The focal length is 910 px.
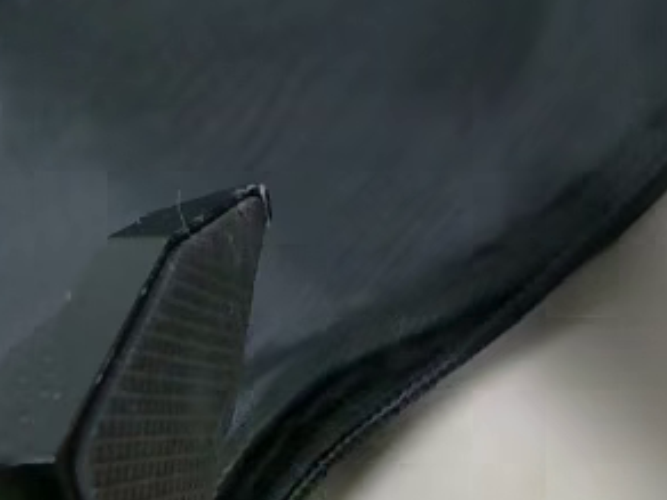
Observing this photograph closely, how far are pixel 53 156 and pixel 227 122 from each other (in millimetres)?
42

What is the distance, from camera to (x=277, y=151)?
0.148 meters

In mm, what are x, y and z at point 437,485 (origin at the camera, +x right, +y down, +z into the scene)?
(15, 33, 130)

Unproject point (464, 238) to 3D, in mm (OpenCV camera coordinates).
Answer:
(18, -2, 124)

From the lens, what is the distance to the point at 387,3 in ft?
0.480

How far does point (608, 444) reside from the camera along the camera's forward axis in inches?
4.76

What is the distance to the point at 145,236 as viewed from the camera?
0.280ft

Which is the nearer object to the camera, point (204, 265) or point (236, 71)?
point (204, 265)

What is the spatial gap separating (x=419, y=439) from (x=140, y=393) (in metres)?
0.067

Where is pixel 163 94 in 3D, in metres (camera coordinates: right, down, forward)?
(-0.031, -0.028, 0.167)

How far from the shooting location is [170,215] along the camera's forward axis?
0.091 metres

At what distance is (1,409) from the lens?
0.221 ft

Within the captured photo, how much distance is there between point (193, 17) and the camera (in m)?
0.170

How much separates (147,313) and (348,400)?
0.212 feet

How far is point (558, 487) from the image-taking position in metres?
0.123

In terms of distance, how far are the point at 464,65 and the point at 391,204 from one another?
24 millimetres

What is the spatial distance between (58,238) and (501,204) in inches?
3.43

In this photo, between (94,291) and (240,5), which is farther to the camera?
(240,5)

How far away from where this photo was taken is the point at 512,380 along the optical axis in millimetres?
128

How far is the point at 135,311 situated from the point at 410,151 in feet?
0.228
